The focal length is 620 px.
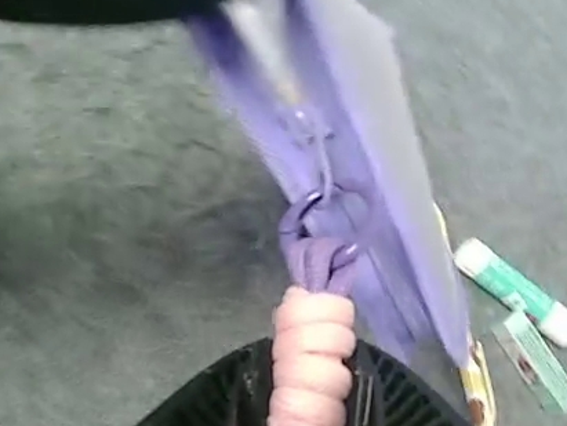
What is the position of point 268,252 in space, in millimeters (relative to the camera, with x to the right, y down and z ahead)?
(-8, 21, 323)

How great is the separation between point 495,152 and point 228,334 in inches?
8.09

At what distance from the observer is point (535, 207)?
0.376 meters

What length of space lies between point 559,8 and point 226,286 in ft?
1.075

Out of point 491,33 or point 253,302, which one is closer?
point 253,302

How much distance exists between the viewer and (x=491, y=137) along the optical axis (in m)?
0.389

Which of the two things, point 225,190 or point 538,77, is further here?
point 538,77

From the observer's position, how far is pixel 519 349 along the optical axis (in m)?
0.335

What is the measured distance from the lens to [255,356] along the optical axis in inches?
4.94

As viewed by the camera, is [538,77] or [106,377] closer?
[106,377]

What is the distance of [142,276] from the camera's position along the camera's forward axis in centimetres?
30.4

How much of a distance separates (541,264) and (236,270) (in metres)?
0.185

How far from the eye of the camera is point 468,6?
0.427 m

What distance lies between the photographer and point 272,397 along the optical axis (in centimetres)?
12.2

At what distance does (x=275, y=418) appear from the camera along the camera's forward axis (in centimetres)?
12.0

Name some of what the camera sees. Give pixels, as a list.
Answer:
- pull cord (311,367)

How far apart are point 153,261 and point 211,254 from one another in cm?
2.8

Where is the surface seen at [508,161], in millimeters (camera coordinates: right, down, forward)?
(142, -33, 385)
